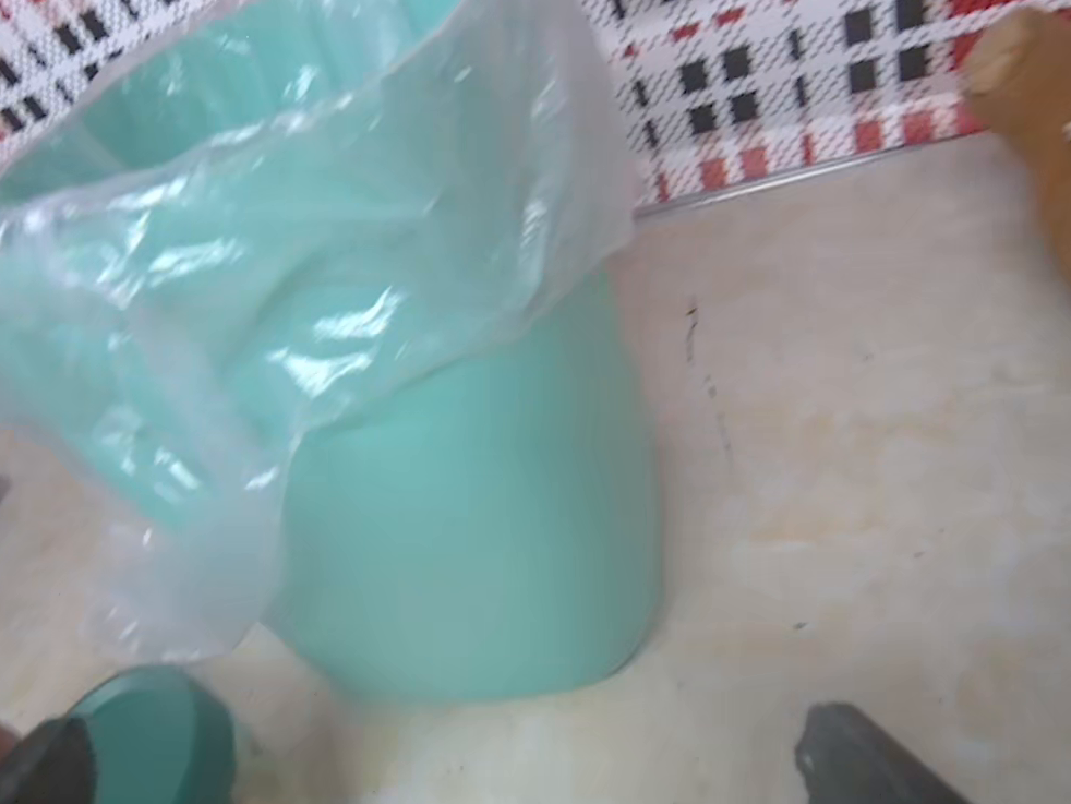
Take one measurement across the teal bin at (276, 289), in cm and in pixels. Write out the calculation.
Real size ~ 33.7 cm
Edges: (140, 53), (569, 686)
Size in the image = sqrt((569 - 140)**2 + (686 - 53)**2) = 765 px
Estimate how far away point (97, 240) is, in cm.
16.3
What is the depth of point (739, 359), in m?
0.420
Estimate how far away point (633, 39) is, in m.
0.544
